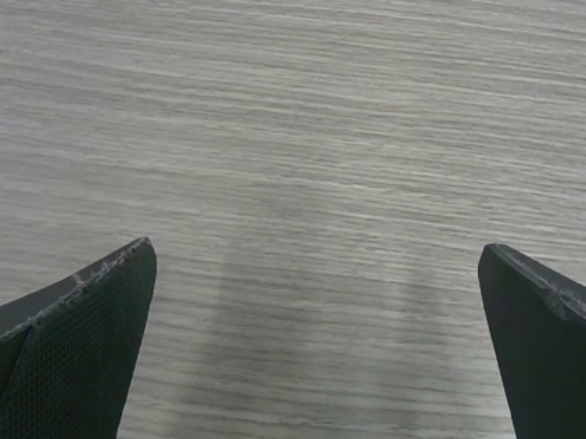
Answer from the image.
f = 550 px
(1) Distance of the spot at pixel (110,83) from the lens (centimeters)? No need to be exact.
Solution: Close to 24cm.
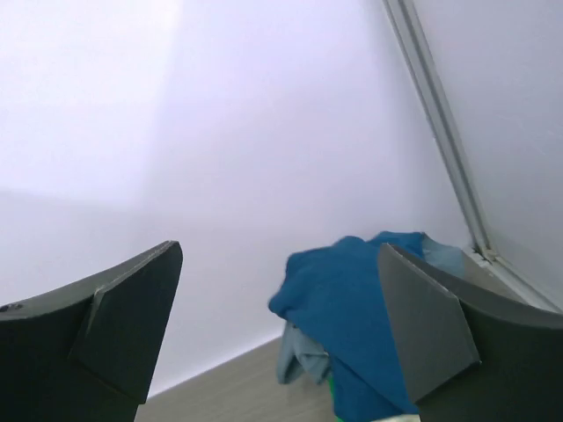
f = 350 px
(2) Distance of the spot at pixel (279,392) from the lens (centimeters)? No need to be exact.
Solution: Close to 60cm.
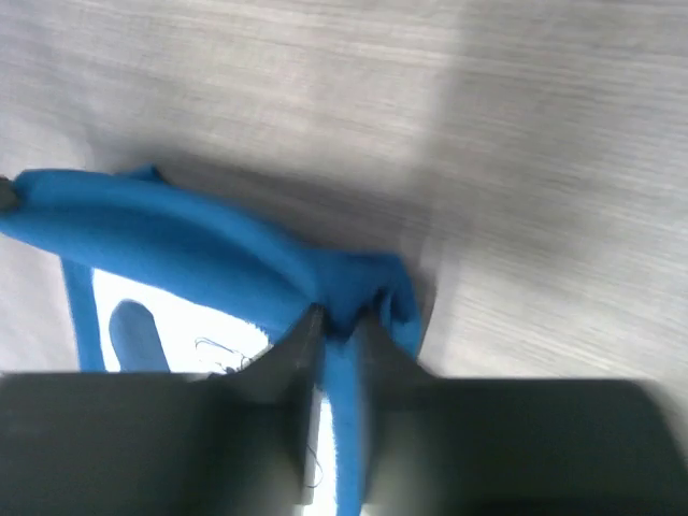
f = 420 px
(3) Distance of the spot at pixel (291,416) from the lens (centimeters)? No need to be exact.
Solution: Close to 9cm.
